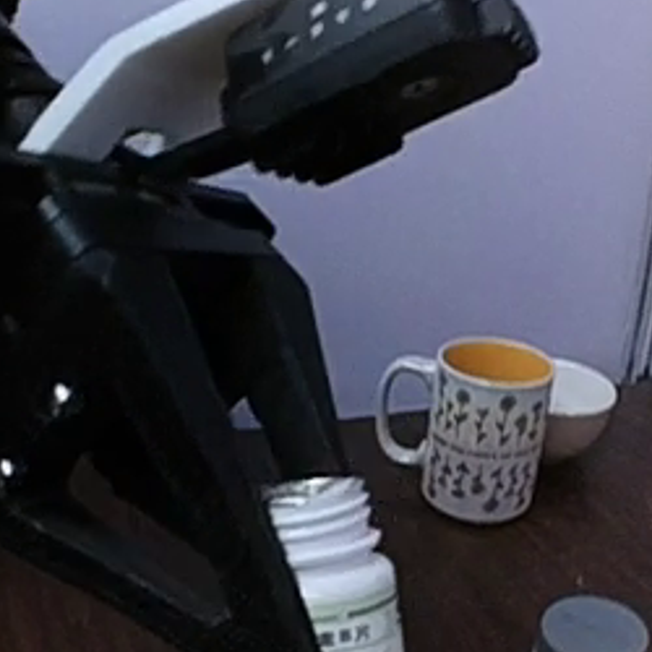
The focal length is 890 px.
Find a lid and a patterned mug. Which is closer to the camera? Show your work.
Lid: at (593, 637), depth ≈ 36.5 cm
Patterned mug: at (478, 384), depth ≈ 60.1 cm
Comparison: 36.5 < 60.1
Answer: lid
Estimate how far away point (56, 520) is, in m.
0.16
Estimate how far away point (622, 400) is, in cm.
86.4
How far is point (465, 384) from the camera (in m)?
0.61
